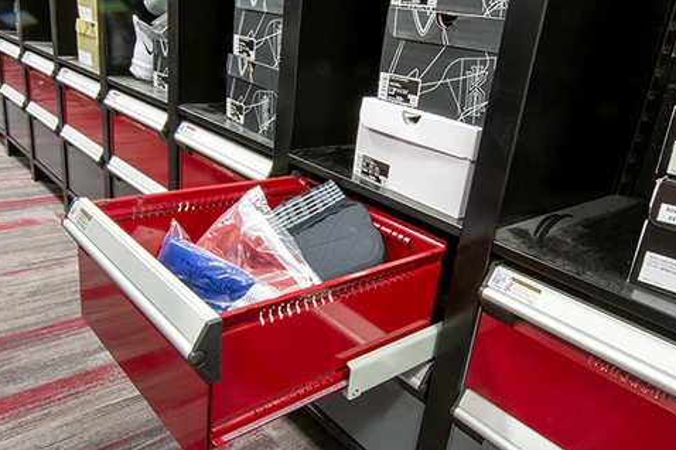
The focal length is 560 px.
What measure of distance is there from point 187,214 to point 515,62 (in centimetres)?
68

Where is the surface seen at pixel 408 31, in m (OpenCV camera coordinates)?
(0.14, -0.38, 1.10)

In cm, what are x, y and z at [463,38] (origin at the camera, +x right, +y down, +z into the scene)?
(23, -34, 101)

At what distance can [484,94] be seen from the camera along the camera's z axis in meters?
1.00

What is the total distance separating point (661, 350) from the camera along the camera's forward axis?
2.49 feet

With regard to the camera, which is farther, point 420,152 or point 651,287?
point 420,152

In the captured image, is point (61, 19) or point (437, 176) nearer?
point (437, 176)

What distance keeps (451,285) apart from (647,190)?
0.54m

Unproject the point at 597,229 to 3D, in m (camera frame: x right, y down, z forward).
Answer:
(0.47, 0.01, 1.03)

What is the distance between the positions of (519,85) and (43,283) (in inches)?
76.6

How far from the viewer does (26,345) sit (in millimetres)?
1776

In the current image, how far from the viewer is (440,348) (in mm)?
1080

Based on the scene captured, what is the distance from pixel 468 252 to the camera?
99cm

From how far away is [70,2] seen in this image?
8.07 ft

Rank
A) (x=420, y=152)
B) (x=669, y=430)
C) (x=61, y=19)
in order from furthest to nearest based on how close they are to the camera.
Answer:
(x=61, y=19) > (x=420, y=152) > (x=669, y=430)

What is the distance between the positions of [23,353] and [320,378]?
129cm

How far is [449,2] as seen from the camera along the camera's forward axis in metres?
1.02

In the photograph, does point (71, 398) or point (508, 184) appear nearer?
point (508, 184)

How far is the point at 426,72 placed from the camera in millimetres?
1089

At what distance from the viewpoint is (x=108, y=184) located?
2.31 meters

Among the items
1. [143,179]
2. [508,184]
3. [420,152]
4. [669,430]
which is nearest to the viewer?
[669,430]

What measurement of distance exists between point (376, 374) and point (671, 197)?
1.71ft

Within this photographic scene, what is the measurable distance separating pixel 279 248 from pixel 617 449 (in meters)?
0.63
